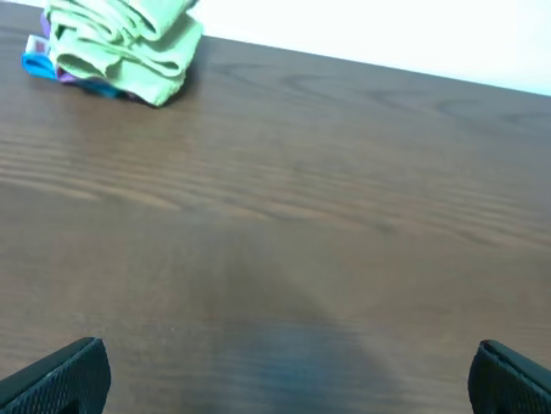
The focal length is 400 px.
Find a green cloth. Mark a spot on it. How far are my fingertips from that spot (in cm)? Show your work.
Where the fingertips would meet: at (282, 359), depth ≈ 9.5 cm
Green cloth: at (125, 42), depth ≈ 35.9 cm
Ahead = object depth - fingertip depth = 35.9 - 9.5 = 26.4 cm
Right of the fingertips ≈ -14.6 cm
Down from the fingertips ≈ -19.6 cm
Distance = sqrt(ahead^2 + right^2 + down^2) = sqrt(26.4^2 + (-14.6)^2 + (-19.6)^2) = 36.0 cm
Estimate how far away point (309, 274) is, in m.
0.288
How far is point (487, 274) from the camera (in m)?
0.320
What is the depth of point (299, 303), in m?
0.268
